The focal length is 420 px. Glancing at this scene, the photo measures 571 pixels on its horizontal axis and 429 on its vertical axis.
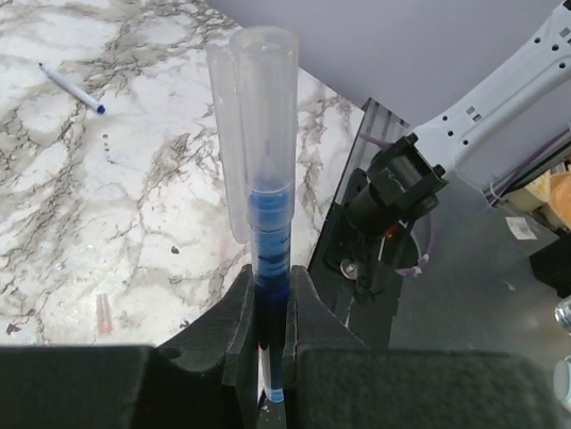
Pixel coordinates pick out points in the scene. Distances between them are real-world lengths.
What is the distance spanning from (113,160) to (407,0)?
1.668ft

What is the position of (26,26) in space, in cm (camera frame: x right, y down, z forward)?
(-30.9, -22.4, 50.4)

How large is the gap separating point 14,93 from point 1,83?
0.016m

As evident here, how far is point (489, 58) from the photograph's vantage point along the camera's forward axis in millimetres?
668

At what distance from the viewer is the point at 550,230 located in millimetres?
836

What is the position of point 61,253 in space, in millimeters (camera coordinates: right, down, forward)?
(-201, 35, 375)

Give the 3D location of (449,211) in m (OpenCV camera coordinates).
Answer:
(0.279, -0.005, 0.703)

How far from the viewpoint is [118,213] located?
0.423 meters

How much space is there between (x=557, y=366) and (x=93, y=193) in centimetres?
66.7

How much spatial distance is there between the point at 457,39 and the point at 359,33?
6.26 inches

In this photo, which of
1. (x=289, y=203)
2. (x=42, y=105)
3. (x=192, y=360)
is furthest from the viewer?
(x=42, y=105)

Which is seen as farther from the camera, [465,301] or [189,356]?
[465,301]

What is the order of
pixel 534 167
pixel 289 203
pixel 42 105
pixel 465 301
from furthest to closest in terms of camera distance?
pixel 534 167
pixel 465 301
pixel 42 105
pixel 289 203

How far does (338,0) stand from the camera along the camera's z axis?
68.2cm

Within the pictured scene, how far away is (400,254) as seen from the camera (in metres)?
0.579

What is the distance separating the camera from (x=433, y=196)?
0.472 metres

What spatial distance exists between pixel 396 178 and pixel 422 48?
34.0cm

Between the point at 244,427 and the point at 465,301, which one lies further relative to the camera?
the point at 465,301

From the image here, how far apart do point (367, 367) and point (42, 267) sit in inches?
15.54

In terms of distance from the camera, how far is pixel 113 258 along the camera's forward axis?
395mm

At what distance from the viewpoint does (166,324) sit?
0.383 m

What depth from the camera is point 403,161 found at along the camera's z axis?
464 millimetres

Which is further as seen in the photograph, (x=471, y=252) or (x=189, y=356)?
(x=471, y=252)
